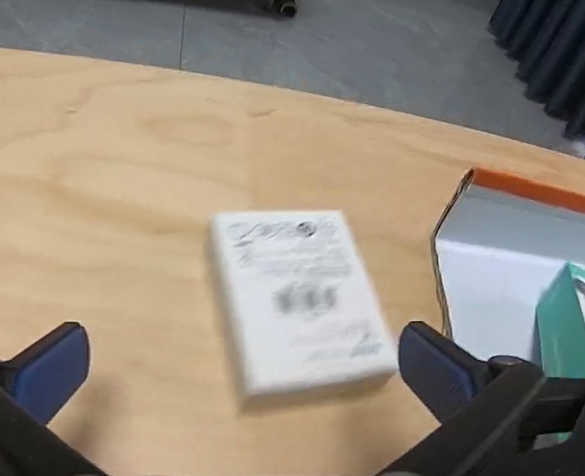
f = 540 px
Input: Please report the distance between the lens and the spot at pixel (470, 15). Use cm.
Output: Approx. 156.1 centimeters.
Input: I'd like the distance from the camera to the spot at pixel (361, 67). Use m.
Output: Approx. 1.136 meters.
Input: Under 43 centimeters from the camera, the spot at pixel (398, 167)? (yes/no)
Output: Yes.
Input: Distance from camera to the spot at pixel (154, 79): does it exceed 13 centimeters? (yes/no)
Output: Yes.
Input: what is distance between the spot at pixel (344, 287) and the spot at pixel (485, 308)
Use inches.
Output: Approx. 3.5 inches.
